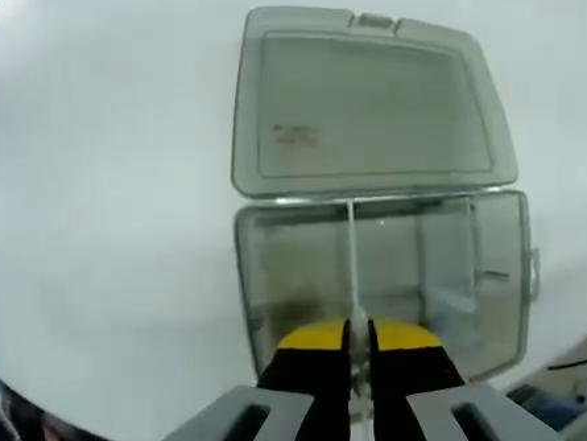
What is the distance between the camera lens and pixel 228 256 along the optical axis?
0.16m

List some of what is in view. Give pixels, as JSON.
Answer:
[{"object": "thin transparent divider", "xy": [352, 262]}, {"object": "clear plastic box", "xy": [501, 288]}]

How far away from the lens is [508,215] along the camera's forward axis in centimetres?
13.4

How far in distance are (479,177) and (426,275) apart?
7.2cm

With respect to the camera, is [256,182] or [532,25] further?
[532,25]

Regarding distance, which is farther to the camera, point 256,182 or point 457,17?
point 457,17

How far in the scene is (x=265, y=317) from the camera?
0.16m

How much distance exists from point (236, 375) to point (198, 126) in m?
0.16

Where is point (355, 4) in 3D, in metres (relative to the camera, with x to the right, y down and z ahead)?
(0.039, -0.167, 0.168)

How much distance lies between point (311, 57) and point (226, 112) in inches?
2.46

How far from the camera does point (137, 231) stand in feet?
0.53

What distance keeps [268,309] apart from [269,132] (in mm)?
101

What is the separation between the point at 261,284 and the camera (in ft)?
0.54

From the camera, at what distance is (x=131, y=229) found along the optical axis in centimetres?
16.2

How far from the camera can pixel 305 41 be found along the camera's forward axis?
14.9cm

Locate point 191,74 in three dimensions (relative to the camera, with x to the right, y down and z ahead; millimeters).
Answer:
(-74, -94, 163)

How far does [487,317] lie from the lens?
6.18 inches
